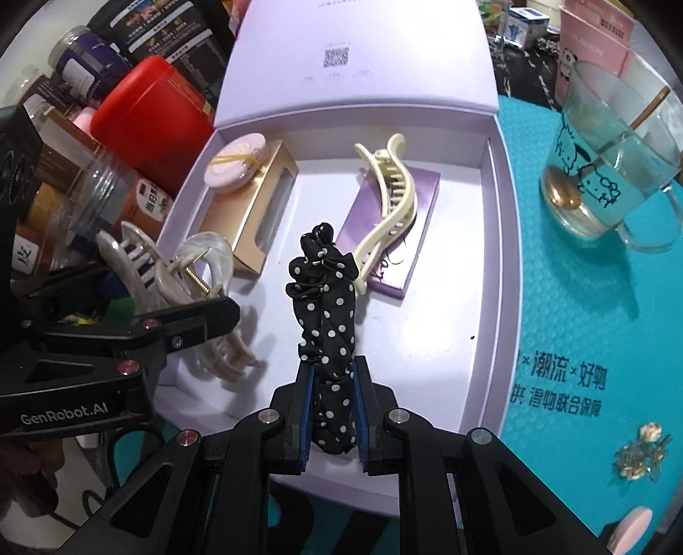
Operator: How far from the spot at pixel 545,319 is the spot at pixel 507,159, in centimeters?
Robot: Looks like 10.0 centimeters.
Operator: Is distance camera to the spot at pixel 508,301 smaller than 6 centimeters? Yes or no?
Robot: no
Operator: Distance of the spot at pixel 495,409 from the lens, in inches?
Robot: Roughly 3.5 inches from the viewpoint.
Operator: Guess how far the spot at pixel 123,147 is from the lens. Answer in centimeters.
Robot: Somewhere near 16.0 centimeters.
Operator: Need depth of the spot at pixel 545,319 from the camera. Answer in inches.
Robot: About 5.3 inches from the camera.
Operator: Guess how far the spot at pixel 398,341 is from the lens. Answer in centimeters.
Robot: About 15.3 centimeters from the camera.
